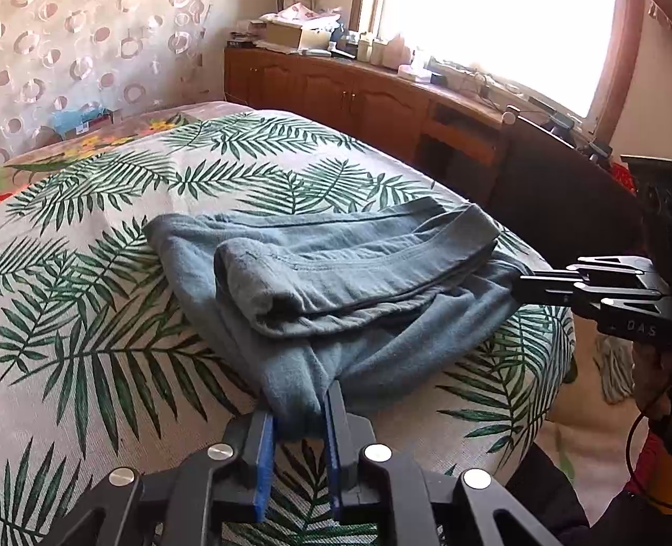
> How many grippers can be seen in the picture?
Two
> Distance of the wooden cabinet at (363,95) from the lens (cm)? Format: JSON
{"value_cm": 131.2}
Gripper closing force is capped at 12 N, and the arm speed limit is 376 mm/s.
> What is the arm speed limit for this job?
The arm speed limit is 376 mm/s.
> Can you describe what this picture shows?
Two black grippers hold a piece of blue-grey clothing on a surface covered in a green leaf print, with a wooden cabinet and a bright window behind.
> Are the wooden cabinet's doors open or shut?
Shut
